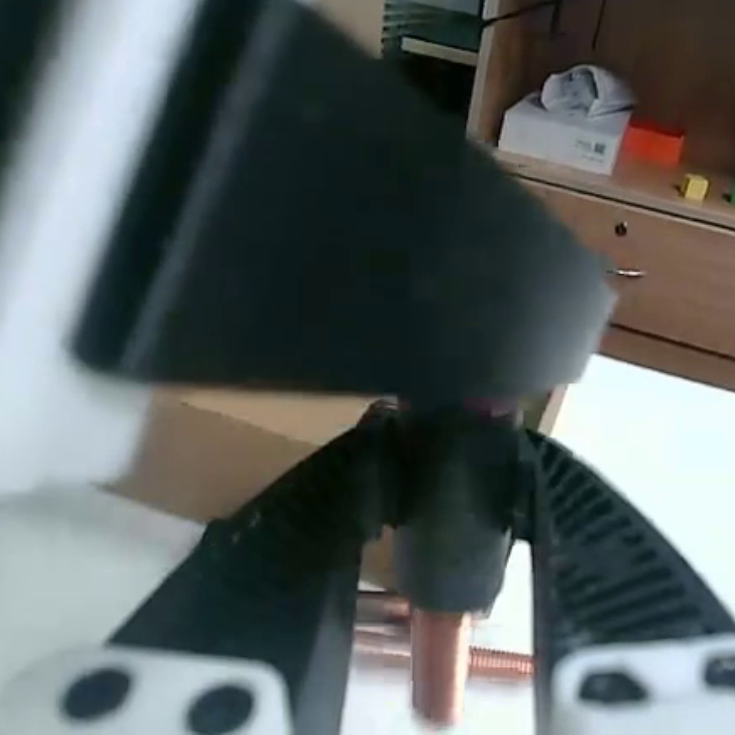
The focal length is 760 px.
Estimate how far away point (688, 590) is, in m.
0.091
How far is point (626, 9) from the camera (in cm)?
142.8
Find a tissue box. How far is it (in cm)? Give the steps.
Position in the image: (573, 127)
Opposite edges: (505, 118), (620, 143)
Apparent size = √((620 - 505)² + (143 - 118)²) = 118 px
Real size ≈ 20.9 cm
Depth = focal length × real size / apparent size = 760 × 20.9 / 118 = 134.6 cm
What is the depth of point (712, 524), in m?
0.333
